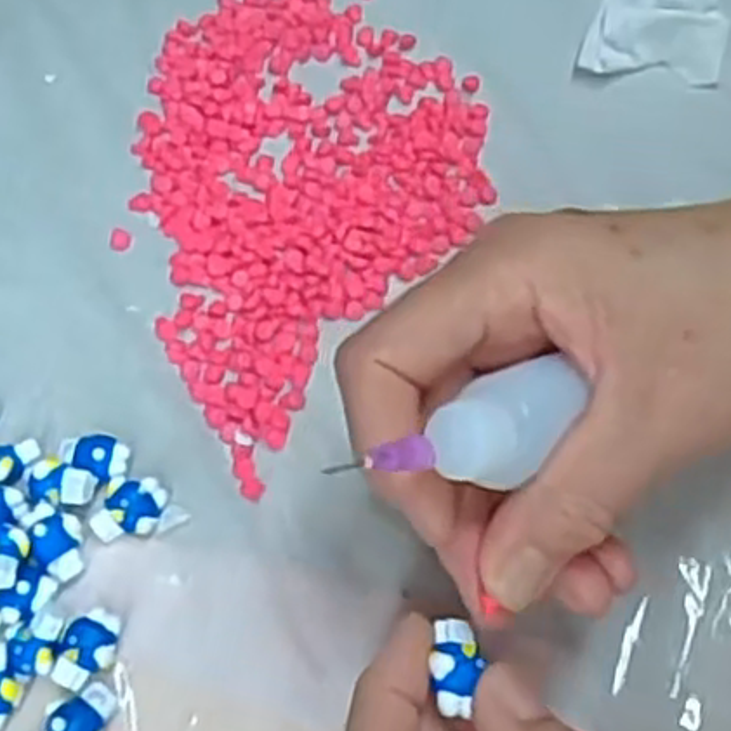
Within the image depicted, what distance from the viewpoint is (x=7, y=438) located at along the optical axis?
1.064 feet

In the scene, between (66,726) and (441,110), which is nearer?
(66,726)

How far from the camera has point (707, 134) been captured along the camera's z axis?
1.226 feet

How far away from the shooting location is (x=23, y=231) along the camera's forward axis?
0.35 meters

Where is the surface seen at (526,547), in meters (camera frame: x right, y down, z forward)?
(0.035, 0.040, 0.242)

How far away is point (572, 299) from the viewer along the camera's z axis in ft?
0.78

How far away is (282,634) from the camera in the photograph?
0.30 meters

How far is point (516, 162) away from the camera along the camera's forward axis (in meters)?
0.37

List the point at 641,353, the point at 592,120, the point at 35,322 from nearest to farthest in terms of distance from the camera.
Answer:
the point at 641,353 < the point at 35,322 < the point at 592,120

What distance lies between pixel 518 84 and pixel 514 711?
0.730 feet

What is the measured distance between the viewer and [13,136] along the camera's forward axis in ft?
1.22

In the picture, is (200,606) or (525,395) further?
(200,606)

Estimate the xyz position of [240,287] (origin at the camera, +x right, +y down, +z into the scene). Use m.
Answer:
(-0.039, -0.025, 0.343)

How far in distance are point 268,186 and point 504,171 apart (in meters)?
0.08

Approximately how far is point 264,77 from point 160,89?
1.44 inches

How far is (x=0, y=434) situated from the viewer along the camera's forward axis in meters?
0.32

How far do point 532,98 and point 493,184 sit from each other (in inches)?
1.48

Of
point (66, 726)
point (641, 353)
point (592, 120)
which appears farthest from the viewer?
point (592, 120)

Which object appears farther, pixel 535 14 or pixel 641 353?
pixel 535 14

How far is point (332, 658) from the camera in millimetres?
298

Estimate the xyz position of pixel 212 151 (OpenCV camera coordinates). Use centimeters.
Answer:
(-5.1, -7.2, 36.7)

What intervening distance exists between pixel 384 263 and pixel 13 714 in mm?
170
